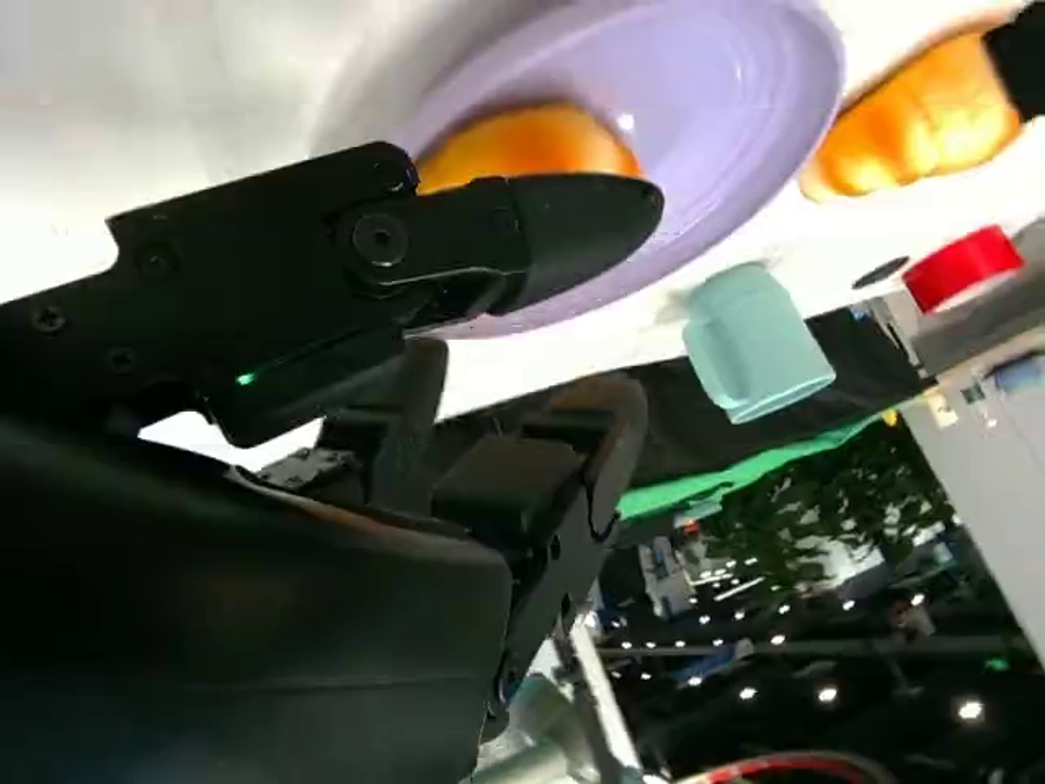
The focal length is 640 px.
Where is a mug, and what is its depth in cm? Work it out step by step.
Pixel: (753, 350)
Endpoints: (698, 374), (799, 314)
Apparent span = √((799 - 698)² + (374 - 314)²) = 117 px
Physical span ≈ 8.2 cm
Distance from the camera = focal length × physical span / apparent span = 640 × 8.2 / 117 = 44.9 cm
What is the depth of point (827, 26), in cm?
19.1
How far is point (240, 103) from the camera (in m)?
0.179
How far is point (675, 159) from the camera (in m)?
0.272
